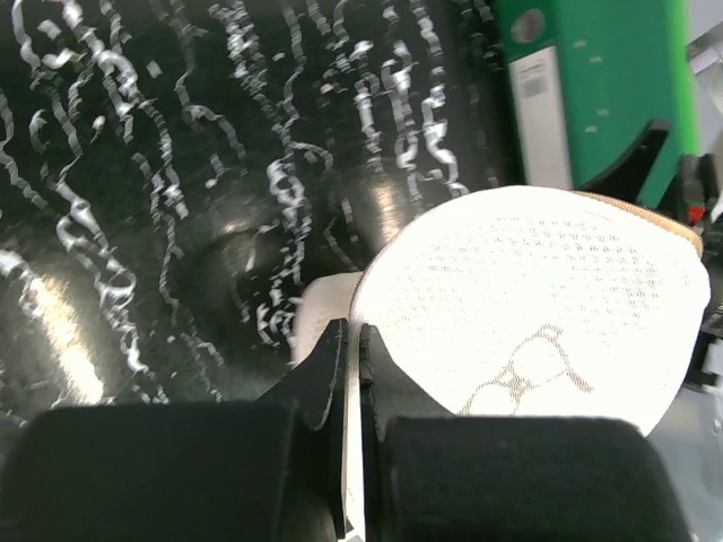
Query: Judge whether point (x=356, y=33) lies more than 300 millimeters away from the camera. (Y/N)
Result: Y.
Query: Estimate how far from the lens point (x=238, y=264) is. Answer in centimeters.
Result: 37.8
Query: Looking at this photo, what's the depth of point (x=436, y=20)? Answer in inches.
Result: 17.4
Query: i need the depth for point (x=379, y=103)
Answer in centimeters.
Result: 42.1
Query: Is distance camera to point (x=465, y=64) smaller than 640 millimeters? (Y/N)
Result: Y.
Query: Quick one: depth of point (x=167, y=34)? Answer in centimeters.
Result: 34.2
